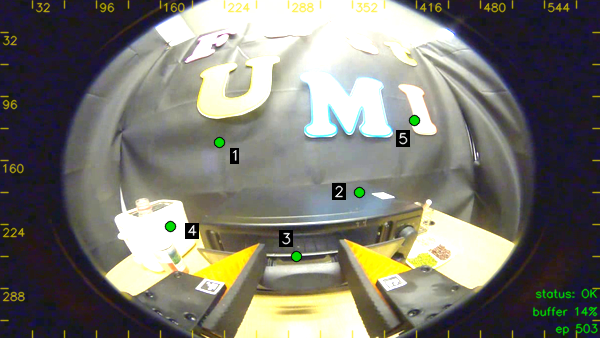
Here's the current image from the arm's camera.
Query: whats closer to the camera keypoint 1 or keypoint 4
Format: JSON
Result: {"value": "keypoint 4"}
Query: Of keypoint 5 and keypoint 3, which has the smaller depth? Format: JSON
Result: {"value": "keypoint 3"}
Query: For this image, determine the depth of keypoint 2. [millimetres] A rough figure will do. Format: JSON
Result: {"value_mm": 314}
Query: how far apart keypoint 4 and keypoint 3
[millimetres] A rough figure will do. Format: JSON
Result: {"value_mm": 380}
